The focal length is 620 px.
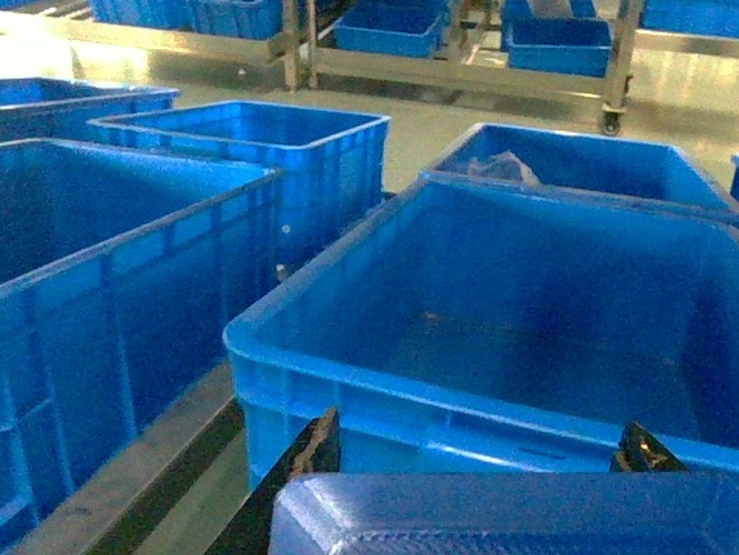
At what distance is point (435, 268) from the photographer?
686 mm

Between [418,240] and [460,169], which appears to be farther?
[460,169]

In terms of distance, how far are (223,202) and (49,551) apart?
0.302 m

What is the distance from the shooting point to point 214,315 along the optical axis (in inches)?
22.37

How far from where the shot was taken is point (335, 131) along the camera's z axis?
1181 mm

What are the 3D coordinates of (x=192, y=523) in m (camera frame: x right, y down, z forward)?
(-0.118, 0.166, 0.419)

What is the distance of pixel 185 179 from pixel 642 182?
2.383 ft

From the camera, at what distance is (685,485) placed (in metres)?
0.062

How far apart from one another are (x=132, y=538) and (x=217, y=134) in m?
0.865

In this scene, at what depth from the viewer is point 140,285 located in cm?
45.8

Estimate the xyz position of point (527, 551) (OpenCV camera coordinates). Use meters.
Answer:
(0.016, 0.027, 0.058)

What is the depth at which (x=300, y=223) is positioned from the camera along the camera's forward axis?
821 millimetres

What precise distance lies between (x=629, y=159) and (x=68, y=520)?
3.102ft

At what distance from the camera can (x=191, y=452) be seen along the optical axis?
45.3cm

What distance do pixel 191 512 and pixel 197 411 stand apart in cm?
8.8

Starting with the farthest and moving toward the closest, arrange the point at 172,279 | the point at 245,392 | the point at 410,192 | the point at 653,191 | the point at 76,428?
the point at 653,191 > the point at 410,192 > the point at 172,279 > the point at 76,428 > the point at 245,392

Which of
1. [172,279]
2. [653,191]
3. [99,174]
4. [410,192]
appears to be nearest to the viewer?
[172,279]

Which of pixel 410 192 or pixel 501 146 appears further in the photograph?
pixel 501 146

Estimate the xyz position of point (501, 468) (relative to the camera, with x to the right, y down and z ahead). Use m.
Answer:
(0.057, 0.082, 0.259)

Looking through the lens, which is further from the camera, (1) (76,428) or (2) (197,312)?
(2) (197,312)

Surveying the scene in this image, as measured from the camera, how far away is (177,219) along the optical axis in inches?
19.25

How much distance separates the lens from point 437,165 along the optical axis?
726 mm

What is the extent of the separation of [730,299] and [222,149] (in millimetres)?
602
